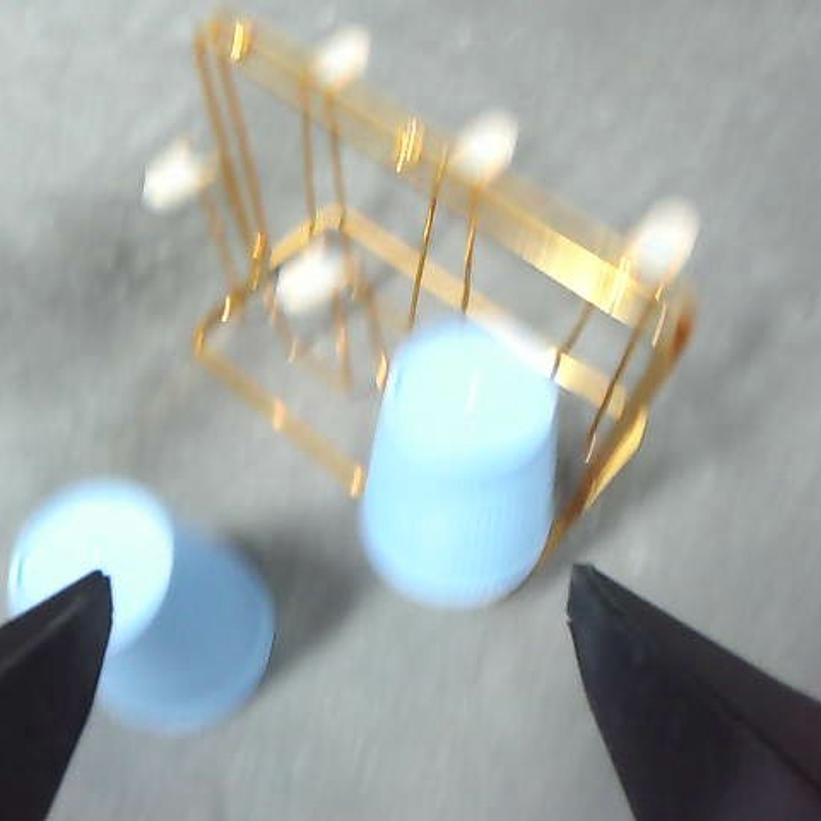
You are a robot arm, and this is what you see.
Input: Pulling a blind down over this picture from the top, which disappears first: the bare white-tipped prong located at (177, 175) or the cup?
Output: the bare white-tipped prong
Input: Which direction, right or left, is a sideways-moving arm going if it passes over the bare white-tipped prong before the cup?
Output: right
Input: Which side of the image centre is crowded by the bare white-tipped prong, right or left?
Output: left
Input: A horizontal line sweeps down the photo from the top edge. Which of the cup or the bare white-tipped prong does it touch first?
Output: the bare white-tipped prong
